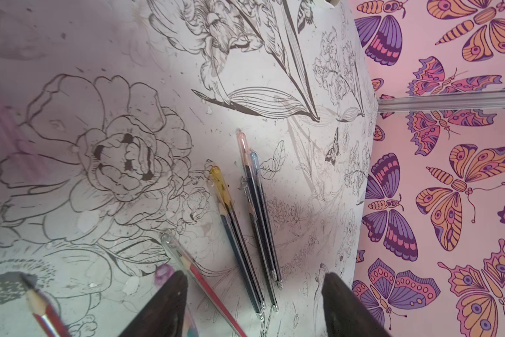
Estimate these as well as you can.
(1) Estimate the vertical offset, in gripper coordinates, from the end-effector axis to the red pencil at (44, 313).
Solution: down 3.7 cm
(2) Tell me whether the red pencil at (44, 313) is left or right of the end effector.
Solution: left
